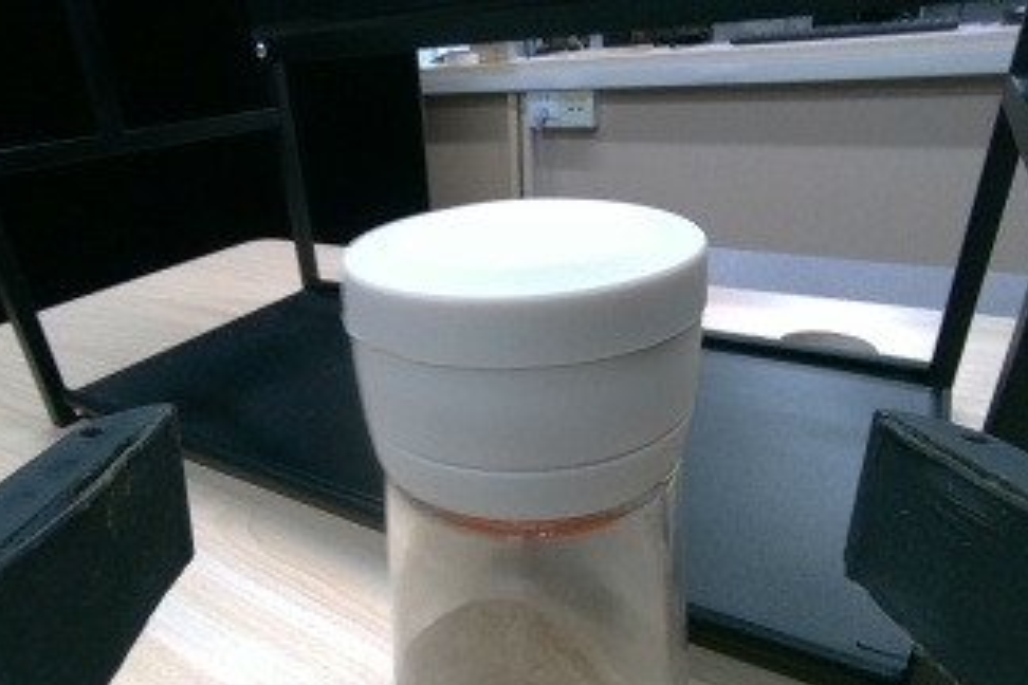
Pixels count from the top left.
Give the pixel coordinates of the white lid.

(x=534, y=489)

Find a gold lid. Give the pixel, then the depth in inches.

Not in view

